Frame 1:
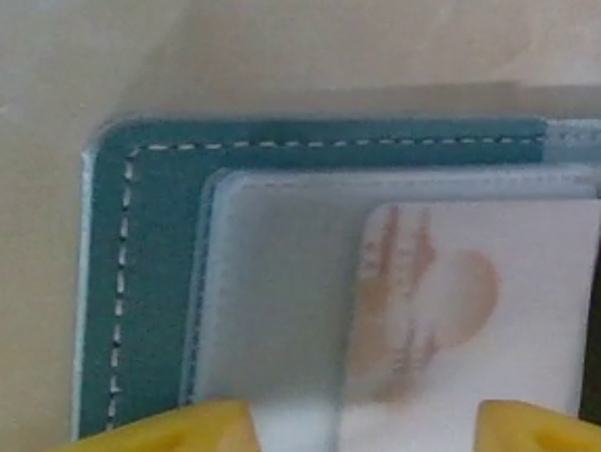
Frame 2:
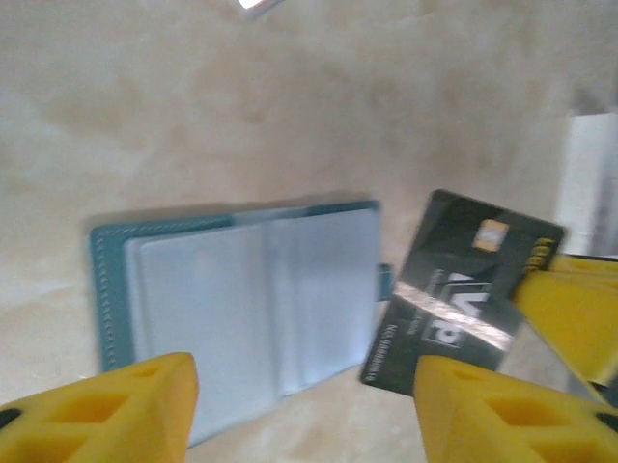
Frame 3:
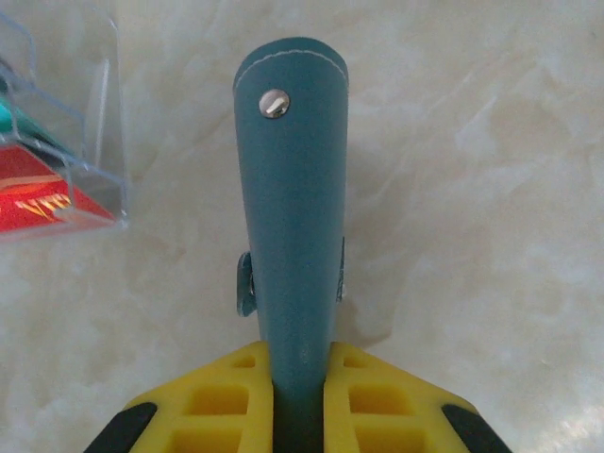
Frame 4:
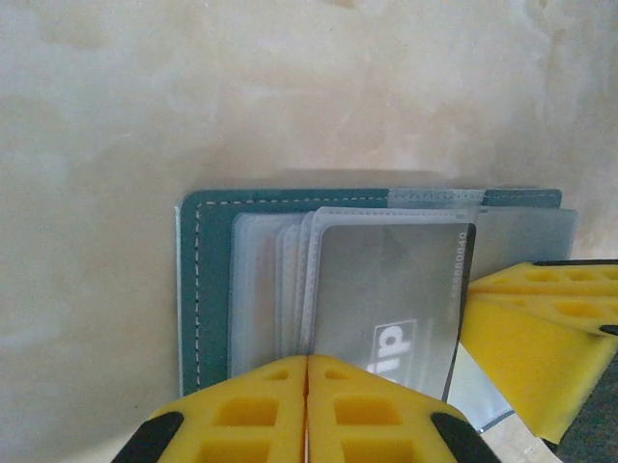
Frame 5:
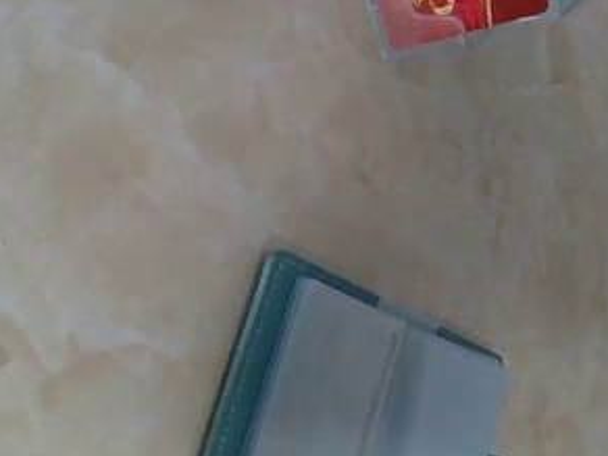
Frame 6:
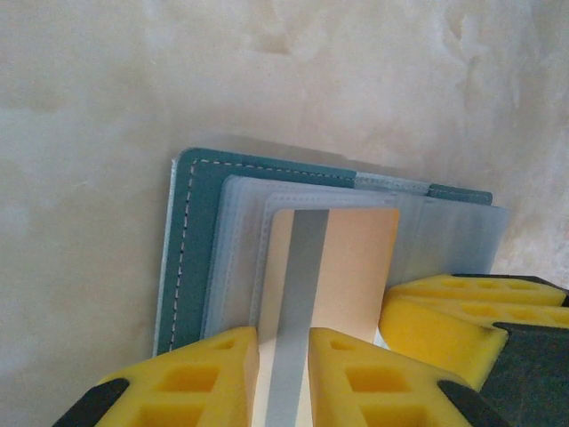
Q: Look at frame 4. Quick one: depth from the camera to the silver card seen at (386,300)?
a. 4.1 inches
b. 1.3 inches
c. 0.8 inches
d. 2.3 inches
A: a
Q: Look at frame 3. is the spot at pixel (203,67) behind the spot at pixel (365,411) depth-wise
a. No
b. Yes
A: b
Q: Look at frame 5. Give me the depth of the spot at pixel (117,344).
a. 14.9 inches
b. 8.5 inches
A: b
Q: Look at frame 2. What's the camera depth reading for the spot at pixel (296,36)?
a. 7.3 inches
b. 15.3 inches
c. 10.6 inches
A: a
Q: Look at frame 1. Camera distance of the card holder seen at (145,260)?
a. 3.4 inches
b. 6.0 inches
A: a
